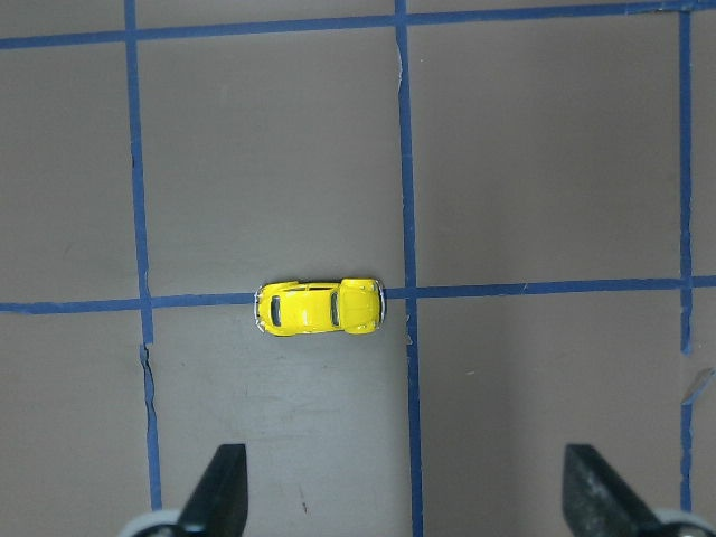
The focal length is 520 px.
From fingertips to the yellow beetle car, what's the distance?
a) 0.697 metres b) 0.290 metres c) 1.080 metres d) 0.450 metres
b
